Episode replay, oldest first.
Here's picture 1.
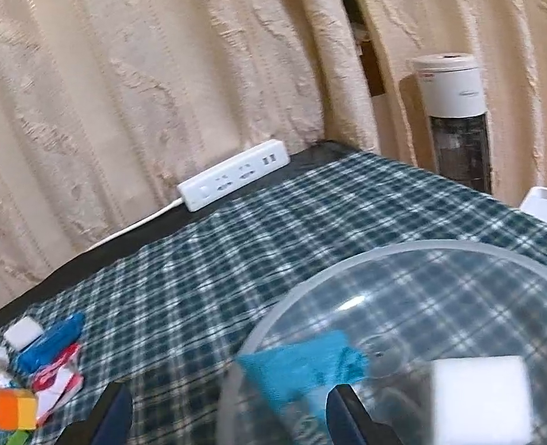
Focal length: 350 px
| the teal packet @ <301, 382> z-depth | 15.5 centimeters |
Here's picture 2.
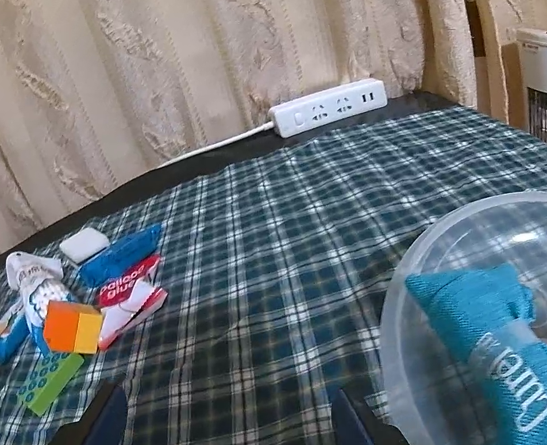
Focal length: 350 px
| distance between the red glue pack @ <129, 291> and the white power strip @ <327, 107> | 39.3 centimeters |
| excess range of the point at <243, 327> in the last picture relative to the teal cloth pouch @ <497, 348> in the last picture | 10.8 centimeters |
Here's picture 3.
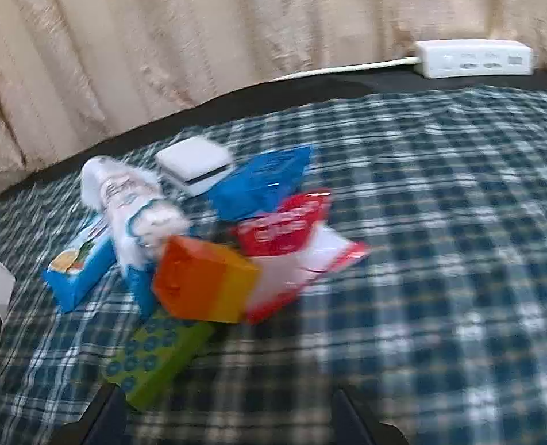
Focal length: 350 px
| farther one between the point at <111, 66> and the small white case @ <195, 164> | The point at <111, 66> |
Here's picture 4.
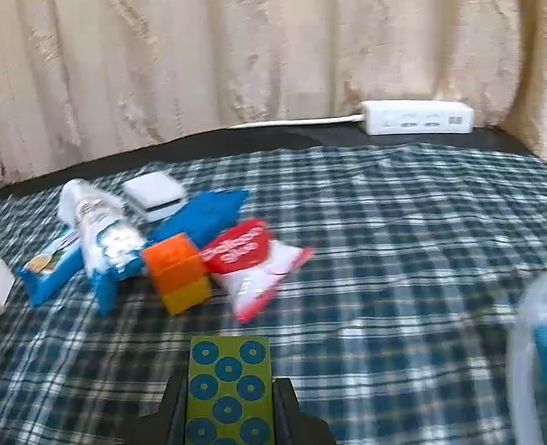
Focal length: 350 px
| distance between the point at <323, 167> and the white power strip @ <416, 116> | 20.2 centimeters |
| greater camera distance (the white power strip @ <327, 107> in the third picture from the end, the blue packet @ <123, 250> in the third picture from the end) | The white power strip |
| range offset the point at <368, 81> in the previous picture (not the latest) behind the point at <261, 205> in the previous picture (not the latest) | 19.9 centimeters |
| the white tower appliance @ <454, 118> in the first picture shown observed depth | 53.0 centimeters |
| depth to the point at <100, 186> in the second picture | 54.4 centimeters |
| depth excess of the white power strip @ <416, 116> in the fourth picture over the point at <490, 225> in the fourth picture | 19.5 centimeters |
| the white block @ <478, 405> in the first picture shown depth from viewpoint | 12.4 centimeters |
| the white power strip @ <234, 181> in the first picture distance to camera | 56.7 centimeters |
